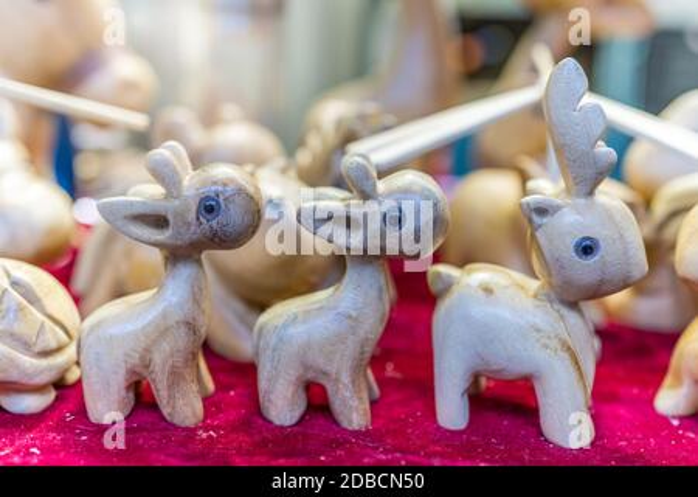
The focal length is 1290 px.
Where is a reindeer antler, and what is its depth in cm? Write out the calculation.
Location: (576, 131)
Endpoints: (562, 61), (590, 194)
Size in the image = sqrt((590 - 562)^2 + (194 - 61)^2) = 136 px
Real size: about 3.6 cm
Distance = focal length * real size / size in the image = 1290 * 3.6 / 136 = 34.1 cm
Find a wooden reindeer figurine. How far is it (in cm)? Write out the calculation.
Location: (549, 302)
Endpoints: (466, 426), (583, 75)
Size in the image = sqrt((583 - 466)^2 + (426 - 75)^2) = 370 px
Real size: about 10.1 cm
Distance = focal length * real size / size in the image = 1290 * 10.1 / 370 = 35.2 cm
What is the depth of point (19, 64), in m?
0.49
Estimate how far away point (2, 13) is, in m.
0.48
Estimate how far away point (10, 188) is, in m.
0.43
